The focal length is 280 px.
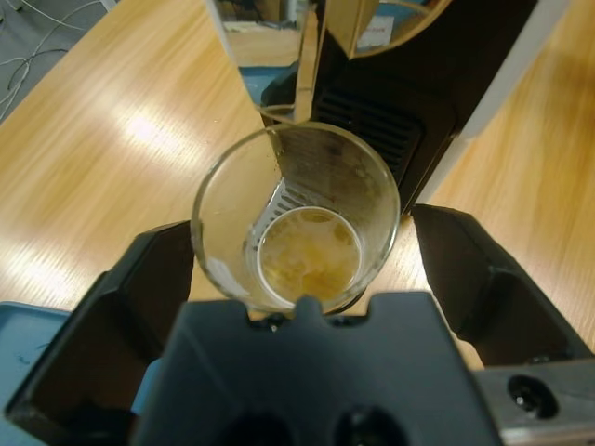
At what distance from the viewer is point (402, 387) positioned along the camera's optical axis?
43 millimetres

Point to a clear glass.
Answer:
[297,223]

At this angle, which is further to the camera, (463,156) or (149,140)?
(149,140)

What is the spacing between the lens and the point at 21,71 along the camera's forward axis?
4.885 feet

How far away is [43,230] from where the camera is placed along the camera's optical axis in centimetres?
23.0

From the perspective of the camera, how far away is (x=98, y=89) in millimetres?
277

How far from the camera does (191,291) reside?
0.20 meters

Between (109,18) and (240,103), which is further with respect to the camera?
(109,18)

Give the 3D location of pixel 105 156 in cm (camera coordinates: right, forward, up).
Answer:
(-18.0, 24.9, 7.6)

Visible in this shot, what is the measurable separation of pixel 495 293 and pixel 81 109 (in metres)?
0.37

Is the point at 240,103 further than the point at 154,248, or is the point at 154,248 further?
the point at 240,103

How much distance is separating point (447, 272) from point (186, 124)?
252 mm

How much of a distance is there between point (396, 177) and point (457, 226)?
0.05m

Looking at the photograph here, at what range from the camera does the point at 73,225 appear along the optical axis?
0.751 ft

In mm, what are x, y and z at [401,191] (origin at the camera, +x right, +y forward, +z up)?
(49, 139, 25)

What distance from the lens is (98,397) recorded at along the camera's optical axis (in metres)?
0.07

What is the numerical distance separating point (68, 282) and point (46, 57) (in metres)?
2.11

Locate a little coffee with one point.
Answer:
[309,256]

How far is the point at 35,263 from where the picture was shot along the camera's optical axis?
0.22 meters
